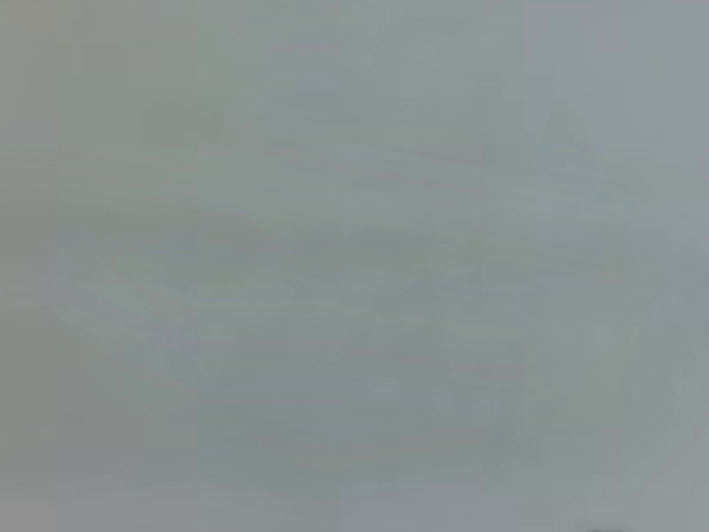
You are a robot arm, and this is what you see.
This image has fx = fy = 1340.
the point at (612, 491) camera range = 49.9 centimetres
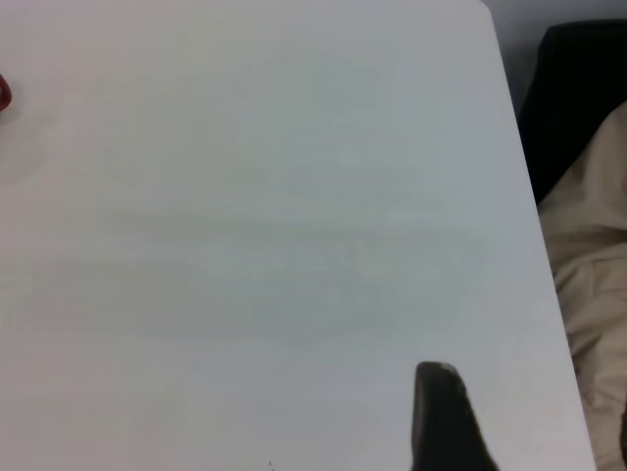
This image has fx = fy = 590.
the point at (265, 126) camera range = 59.4 centimetres
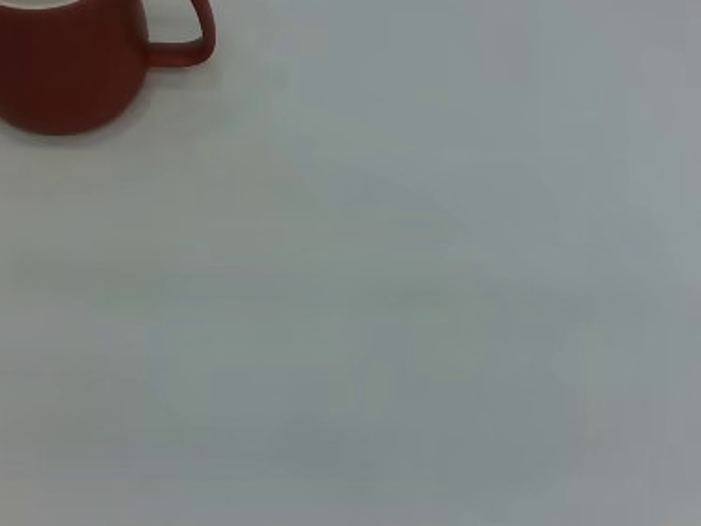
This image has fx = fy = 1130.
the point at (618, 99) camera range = 61.1 centimetres
